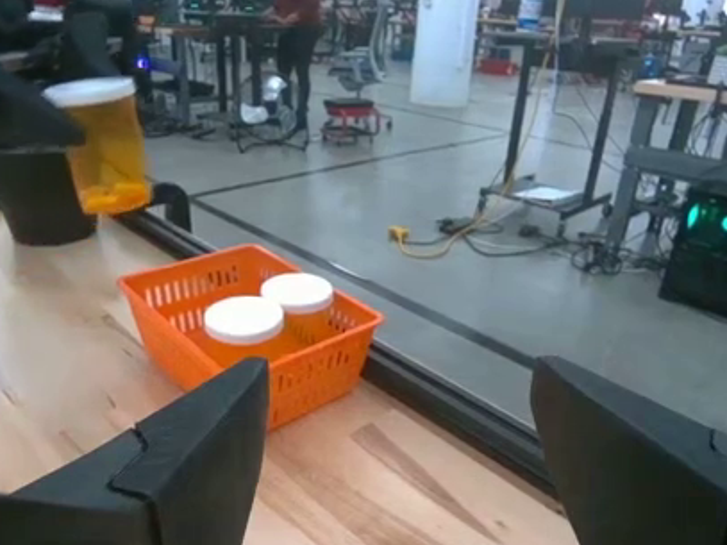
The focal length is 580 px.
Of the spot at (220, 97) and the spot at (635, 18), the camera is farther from the spot at (220, 97).
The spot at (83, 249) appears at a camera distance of 0.57m.
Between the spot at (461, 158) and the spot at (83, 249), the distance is 3.98m.
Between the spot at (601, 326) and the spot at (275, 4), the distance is 3.56m.
